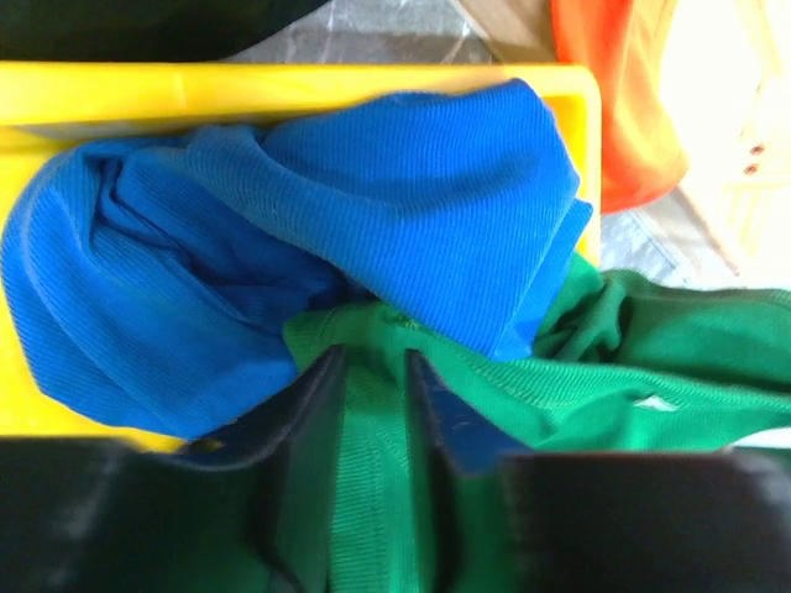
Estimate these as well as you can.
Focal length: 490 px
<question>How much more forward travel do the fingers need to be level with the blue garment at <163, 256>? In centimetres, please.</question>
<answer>2.0 centimetres</answer>
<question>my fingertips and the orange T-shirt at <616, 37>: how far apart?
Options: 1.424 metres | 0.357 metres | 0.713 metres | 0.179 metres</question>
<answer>0.179 metres</answer>
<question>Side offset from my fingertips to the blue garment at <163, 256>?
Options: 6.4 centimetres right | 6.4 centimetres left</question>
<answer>6.4 centimetres left</answer>
